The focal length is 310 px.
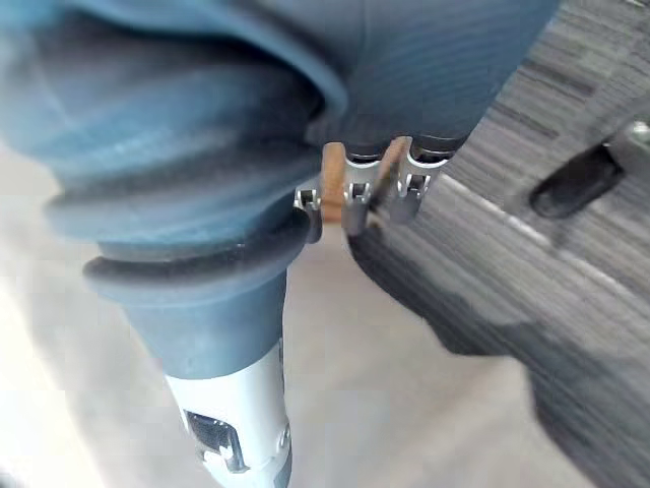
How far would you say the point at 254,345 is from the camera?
0.222 ft

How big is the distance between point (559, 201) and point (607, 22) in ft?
0.86

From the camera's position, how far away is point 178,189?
4.8 centimetres

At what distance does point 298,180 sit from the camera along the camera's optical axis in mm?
60

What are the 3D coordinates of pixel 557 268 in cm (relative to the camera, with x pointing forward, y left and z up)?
(52.0, -41.0, -2.1)

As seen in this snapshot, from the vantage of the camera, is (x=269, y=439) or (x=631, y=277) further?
(x=631, y=277)

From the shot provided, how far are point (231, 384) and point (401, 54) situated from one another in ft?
0.26

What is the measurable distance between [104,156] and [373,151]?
0.364 feet

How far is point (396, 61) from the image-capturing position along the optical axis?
0.206 feet

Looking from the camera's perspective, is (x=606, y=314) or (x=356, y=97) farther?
(x=606, y=314)

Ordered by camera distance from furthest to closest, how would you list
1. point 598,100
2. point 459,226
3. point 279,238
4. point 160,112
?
point 459,226 → point 598,100 → point 279,238 → point 160,112

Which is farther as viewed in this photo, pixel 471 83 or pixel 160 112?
pixel 471 83

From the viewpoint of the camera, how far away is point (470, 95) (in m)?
0.08

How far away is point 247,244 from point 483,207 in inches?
24.07

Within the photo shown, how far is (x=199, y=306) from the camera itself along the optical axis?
5.8 centimetres

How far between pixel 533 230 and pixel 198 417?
24.25 inches

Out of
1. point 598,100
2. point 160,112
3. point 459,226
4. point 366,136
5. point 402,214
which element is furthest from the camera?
point 459,226

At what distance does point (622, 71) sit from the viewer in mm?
423

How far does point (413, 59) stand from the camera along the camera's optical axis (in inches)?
2.50

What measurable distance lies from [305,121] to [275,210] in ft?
0.06

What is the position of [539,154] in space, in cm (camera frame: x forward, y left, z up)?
(50.3, -36.8, 16.9)

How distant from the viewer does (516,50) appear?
0.07 meters

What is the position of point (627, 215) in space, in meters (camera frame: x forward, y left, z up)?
(0.458, -0.472, 0.063)
